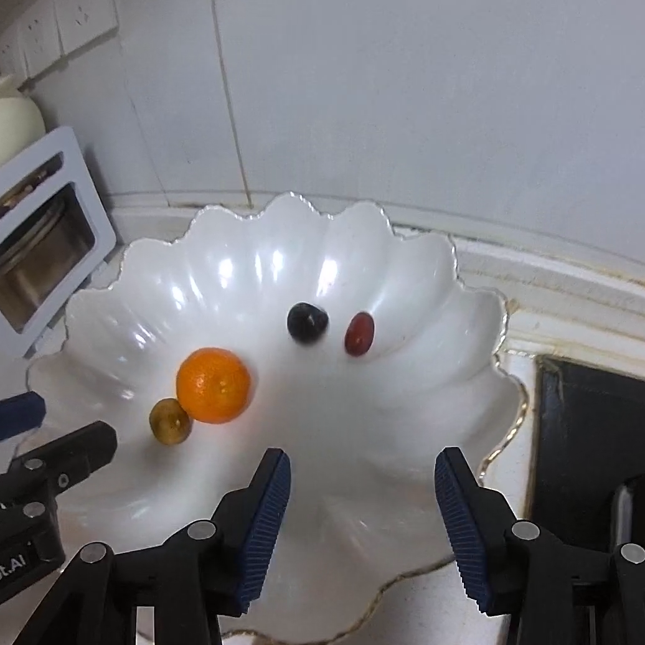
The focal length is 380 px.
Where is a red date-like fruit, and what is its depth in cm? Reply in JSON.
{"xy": [359, 334], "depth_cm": 24.9}
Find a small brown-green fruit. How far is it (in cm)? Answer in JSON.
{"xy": [169, 421], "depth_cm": 20.0}
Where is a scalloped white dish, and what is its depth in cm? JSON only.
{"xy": [480, 322], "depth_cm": 20.5}
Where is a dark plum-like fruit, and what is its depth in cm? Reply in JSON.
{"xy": [307, 322], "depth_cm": 25.9}
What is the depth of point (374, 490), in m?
0.19
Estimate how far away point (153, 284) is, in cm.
25.1
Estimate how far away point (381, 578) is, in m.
0.13
